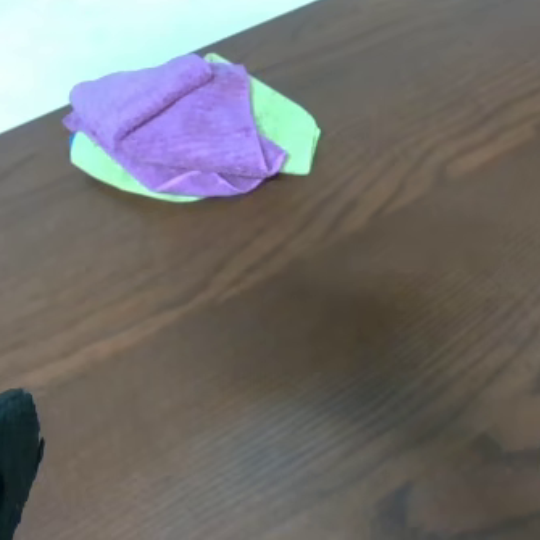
(1) Looking at this frame, how far are the fingertips from the green cloth at pixel <286, 123>? Report lengths in cm. Round it. Format: JSON
Solution: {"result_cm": 42}
(2) To center the gripper on the purple cloth at pixel <165, 115>, go left or right? Format: JSON
Solution: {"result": "left"}
(3) Distance from the jaw tips to the purple cloth at pixel <165, 115> along the approach axis? Report lengths in cm. Round it. Format: JSON
Solution: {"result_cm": 39}
